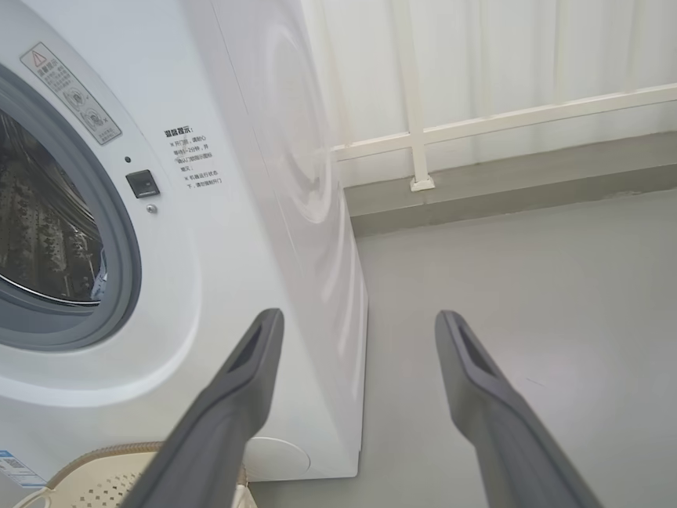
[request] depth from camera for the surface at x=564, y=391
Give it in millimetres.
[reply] Looks like 594 mm.
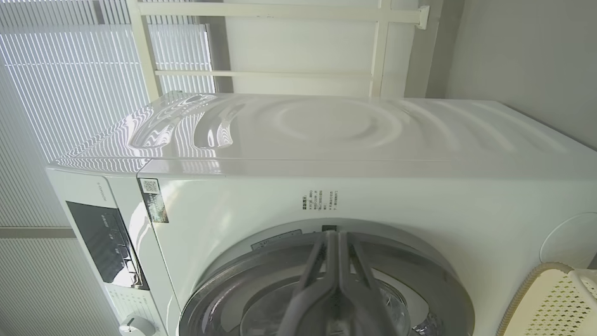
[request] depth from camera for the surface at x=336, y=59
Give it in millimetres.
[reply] Looks like 1393 mm.
